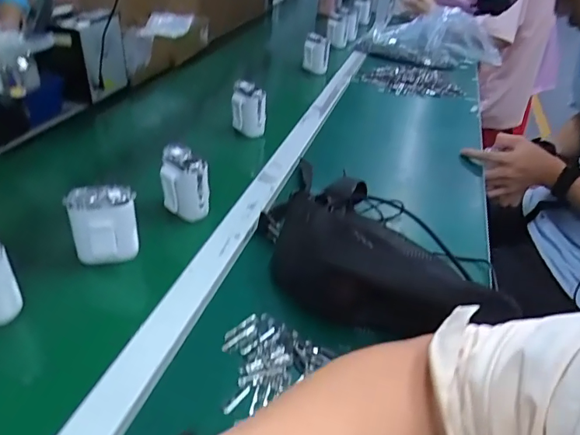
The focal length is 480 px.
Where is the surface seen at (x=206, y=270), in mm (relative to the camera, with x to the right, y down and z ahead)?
(-95, 60, 539)

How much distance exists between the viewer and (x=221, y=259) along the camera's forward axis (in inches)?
21.96

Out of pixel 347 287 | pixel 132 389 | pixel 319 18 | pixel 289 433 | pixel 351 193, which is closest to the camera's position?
pixel 289 433

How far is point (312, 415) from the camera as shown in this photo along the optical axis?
0.293 m

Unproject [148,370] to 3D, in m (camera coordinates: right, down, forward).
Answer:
(-0.132, 0.142, 0.442)

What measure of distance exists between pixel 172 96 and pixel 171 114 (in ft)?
0.260

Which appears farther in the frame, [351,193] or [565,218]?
[565,218]

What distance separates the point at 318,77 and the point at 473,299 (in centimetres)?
86.4

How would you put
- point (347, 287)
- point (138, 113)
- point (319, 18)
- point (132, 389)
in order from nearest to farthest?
point (132, 389) → point (347, 287) → point (138, 113) → point (319, 18)

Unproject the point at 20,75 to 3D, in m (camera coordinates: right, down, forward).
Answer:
(-0.454, -0.239, 0.804)

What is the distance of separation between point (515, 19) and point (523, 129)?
68.2 centimetres

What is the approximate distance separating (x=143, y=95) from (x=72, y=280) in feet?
2.119

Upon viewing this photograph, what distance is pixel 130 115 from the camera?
1035 mm

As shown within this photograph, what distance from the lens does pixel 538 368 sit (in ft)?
0.845

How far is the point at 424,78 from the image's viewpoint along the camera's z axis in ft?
3.663

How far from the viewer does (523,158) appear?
0.818 meters

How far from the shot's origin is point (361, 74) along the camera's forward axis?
46.53 inches

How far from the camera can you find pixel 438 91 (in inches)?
43.61

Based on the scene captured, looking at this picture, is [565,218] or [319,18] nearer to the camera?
[565,218]

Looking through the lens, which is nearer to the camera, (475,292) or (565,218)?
(475,292)

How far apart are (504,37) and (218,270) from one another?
128.3 centimetres

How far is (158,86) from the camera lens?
1.182 meters

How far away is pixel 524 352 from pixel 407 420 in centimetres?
8.5
